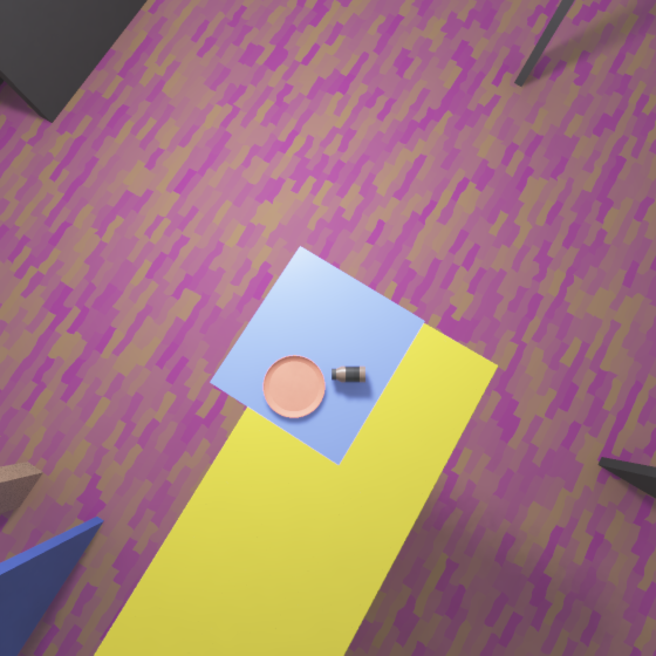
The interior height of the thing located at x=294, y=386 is 0.9 cm.
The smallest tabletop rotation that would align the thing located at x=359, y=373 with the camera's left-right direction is 0 deg.
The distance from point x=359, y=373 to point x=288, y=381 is 18.8 cm.
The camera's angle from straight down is 10 deg.
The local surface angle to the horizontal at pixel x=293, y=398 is 0 deg.
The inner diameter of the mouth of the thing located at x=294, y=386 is 15.9 cm.
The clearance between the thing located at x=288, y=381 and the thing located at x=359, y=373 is 1.8 cm.
